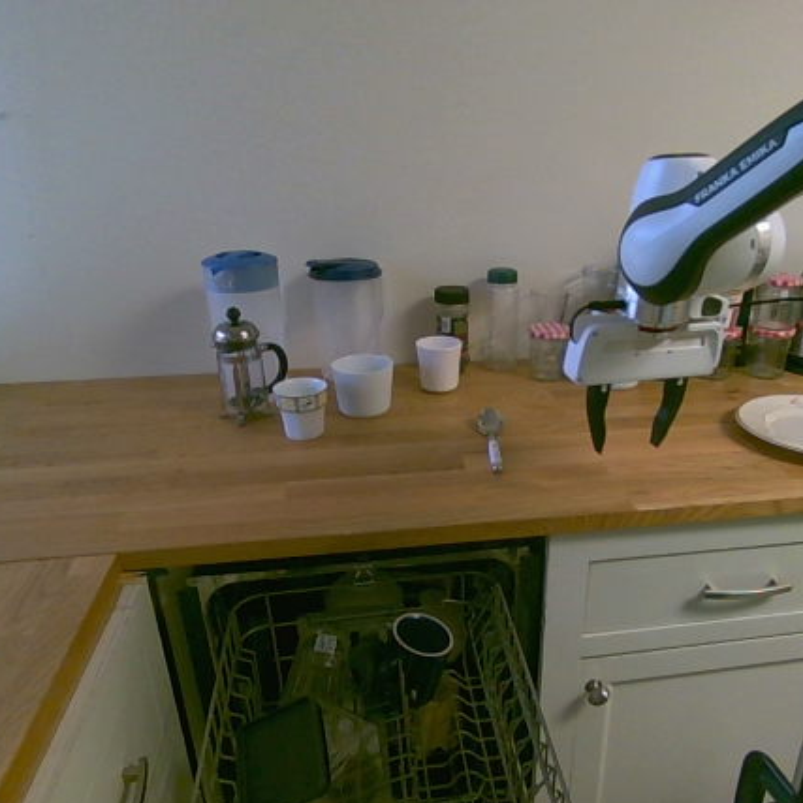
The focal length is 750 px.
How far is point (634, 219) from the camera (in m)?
0.72
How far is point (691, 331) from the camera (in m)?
0.89
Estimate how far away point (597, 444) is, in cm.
93.9
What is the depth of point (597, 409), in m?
0.91
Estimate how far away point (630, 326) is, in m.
0.86
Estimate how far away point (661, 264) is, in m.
0.70
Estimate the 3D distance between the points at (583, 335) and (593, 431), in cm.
14.0
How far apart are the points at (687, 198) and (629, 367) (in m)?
0.25
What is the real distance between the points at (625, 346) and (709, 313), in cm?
10.4
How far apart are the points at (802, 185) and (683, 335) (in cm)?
30.3
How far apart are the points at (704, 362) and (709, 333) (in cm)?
3.7
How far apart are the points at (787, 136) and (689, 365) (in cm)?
34.9
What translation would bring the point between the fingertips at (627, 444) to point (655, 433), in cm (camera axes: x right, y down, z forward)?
3.8, -1.5, 0.8
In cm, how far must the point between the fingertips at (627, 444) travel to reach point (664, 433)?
5.0
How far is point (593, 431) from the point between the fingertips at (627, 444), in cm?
5.6
